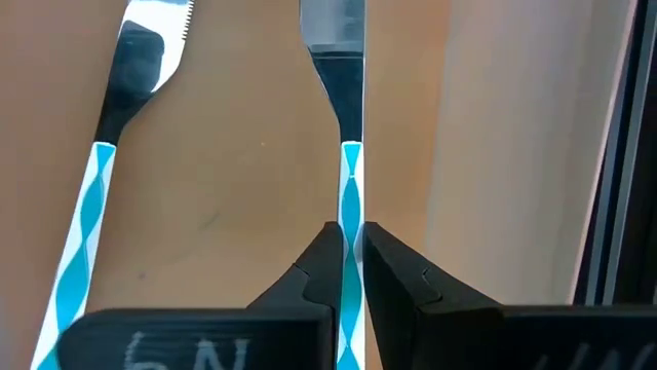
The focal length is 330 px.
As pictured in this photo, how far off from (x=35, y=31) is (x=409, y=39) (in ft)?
0.455

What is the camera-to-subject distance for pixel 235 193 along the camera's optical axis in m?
0.137

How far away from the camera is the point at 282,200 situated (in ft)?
0.468

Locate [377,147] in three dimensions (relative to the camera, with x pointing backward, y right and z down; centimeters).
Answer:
(-15.0, 2.3, -1.5)

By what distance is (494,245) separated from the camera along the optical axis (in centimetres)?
15.7

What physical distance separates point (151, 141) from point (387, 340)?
0.104 metres

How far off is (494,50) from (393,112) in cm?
5.0

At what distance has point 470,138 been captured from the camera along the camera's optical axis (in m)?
0.151

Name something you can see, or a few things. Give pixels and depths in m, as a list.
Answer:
- blue-and-white twisted handle [350,195]: 0.105 m

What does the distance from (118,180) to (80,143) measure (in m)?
0.019

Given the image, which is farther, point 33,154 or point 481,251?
point 481,251

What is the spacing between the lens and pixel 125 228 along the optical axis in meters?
0.125

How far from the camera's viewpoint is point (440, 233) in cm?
16.3

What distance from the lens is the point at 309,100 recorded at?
134 mm

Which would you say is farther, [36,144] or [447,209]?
[447,209]

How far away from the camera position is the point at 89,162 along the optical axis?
11.7cm

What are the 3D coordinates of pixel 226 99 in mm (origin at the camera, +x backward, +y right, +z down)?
(-127, -38, -31)

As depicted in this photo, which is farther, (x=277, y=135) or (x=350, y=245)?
(x=277, y=135)
